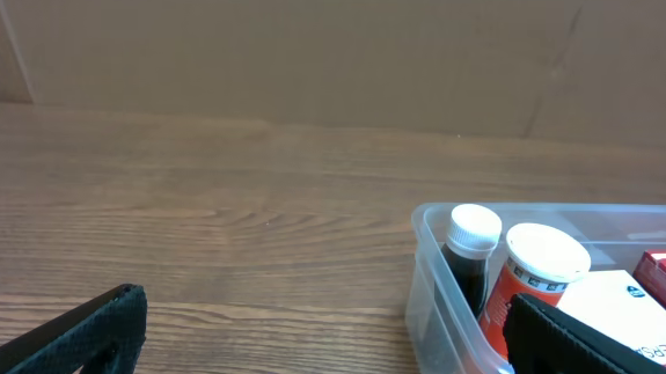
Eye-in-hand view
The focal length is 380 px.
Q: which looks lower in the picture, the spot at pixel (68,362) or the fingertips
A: The spot at pixel (68,362) is lower in the picture.
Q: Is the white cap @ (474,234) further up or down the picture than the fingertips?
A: The white cap @ (474,234) is further up in the picture.
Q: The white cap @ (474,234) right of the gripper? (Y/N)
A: Y.
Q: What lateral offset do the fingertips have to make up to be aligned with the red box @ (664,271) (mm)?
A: 254 mm right to line up with the red box @ (664,271).
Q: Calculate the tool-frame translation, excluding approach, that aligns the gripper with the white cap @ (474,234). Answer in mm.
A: Aligning the claw with the white cap @ (474,234) in gripper coordinates takes 86 mm right and 54 mm down.
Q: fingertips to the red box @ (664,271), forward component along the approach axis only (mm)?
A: Roughly 148 mm ahead of the tips.
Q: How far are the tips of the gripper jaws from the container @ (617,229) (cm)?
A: Something like 29.1 cm.
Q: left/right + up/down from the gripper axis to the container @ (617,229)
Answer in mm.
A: To line the gripper up with the container @ (617,229) in its own frame, it should move 223 mm right and 90 mm down.
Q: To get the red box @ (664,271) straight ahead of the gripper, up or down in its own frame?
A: In the end effector's frame, the vertical direction toward the red box @ (664,271) is down.
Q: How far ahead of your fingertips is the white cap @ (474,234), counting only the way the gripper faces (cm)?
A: Roughly 10.7 cm ahead of the tips.
